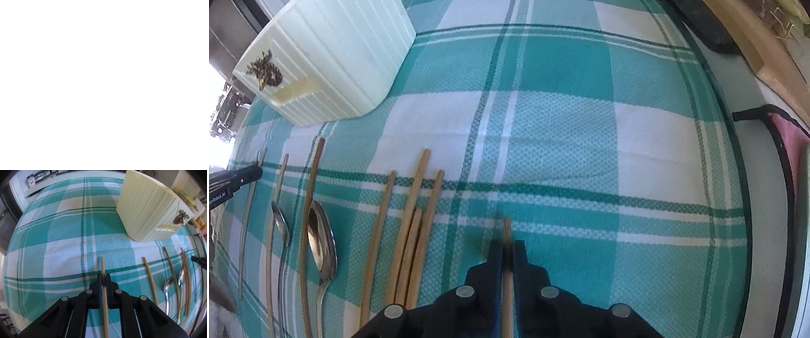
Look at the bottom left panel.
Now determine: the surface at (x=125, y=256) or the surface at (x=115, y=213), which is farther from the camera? surface at (x=115, y=213)
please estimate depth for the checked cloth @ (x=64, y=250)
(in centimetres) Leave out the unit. 13.6
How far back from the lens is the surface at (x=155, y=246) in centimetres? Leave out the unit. 16.1
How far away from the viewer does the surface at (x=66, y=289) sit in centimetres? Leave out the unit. 11.3
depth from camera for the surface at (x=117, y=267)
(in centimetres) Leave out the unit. 13.5
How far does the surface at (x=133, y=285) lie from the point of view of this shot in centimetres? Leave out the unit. 12.7
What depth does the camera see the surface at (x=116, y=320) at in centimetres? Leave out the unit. 10.1
